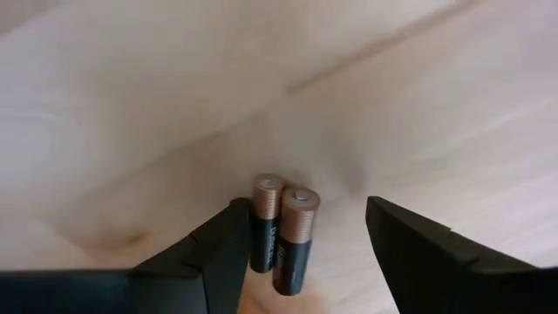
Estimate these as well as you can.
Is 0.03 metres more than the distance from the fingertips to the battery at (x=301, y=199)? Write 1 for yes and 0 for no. 1
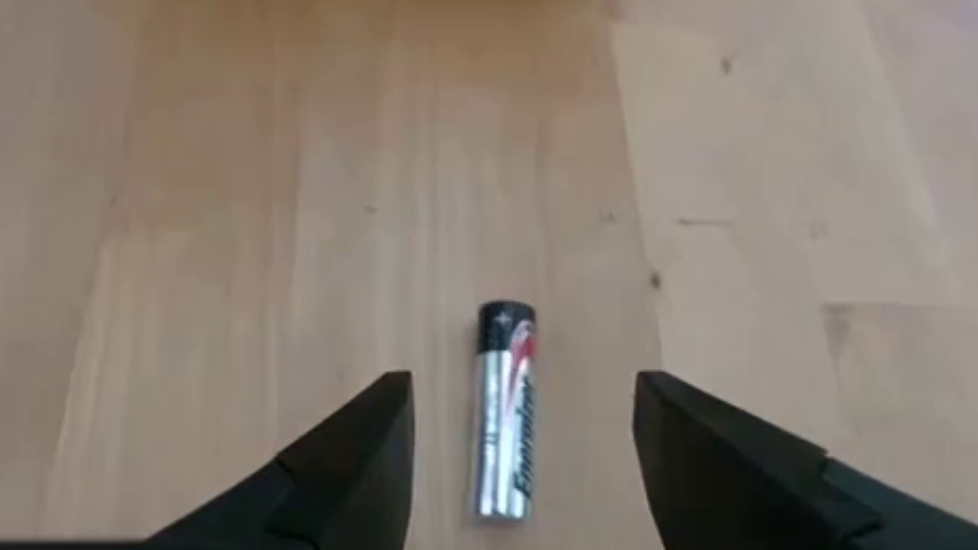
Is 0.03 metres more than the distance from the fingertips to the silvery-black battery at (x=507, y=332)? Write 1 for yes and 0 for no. 0
